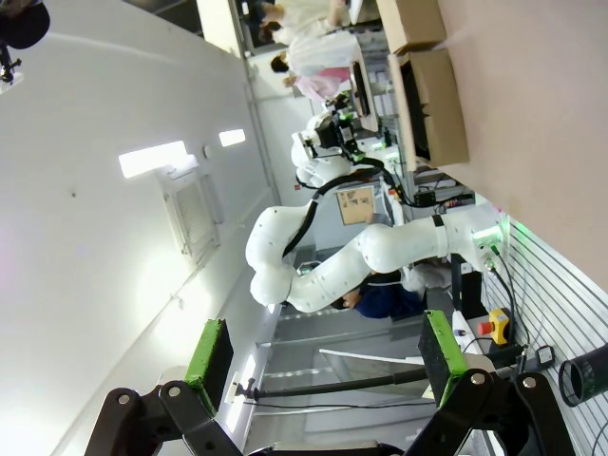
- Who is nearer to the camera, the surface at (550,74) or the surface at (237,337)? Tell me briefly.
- It looks like the surface at (550,74) is nearer.
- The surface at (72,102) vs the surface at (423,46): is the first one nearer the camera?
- No
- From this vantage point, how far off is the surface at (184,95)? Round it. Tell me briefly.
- Approximately 3.3 m.
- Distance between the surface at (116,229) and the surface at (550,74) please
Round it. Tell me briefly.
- I'd say 2.3 m.
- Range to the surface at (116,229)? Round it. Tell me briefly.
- It's 2.0 m away.
